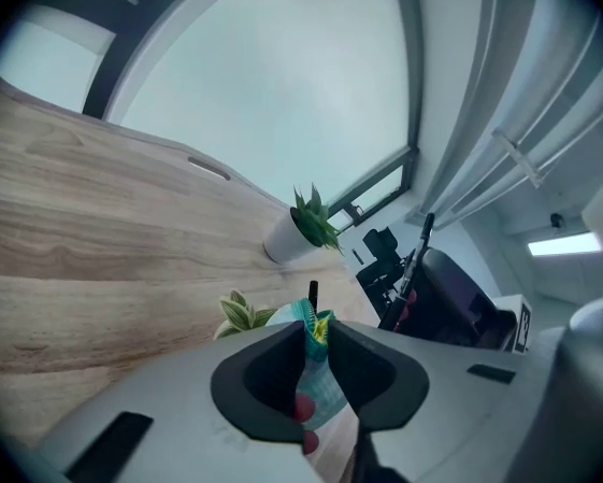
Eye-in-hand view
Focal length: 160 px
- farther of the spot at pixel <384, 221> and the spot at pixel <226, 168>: The spot at pixel <384, 221>
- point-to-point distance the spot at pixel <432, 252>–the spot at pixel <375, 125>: 1176 millimeters
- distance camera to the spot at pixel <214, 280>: 212 millimeters
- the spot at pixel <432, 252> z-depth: 117 millimeters
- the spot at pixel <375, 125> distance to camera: 894 millimeters
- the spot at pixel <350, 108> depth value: 724 millimeters
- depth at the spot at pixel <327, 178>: 1219 millimeters
